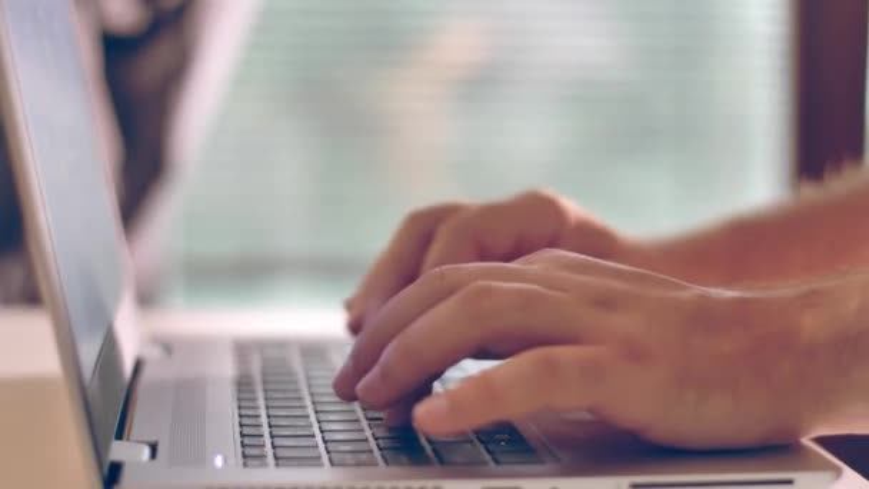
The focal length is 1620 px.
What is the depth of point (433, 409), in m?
0.505
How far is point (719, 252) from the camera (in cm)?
78.1
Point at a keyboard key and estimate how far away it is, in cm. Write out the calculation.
Pixel: (459, 453)
Opposite edges: (432, 446), (485, 458)
Apparent span = sqrt((485 - 432)^2 + (458 - 446)^2) = 54 px
Actual span ≈ 1.8 cm
Distance from the camera = focal length * actual span / apparent span = 1620 * 1.8 / 54 = 54.0 cm
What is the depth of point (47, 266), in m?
0.498
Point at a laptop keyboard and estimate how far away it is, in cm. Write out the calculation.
Pixel: (339, 426)
Opposite edges: (236, 395), (542, 461)
Apparent span = sqrt((542 - 236)^2 + (461 - 395)^2) = 313 px
Actual span ≈ 10.9 cm
Distance from the camera = focal length * actual span / apparent span = 1620 * 10.9 / 313 = 56.4 cm
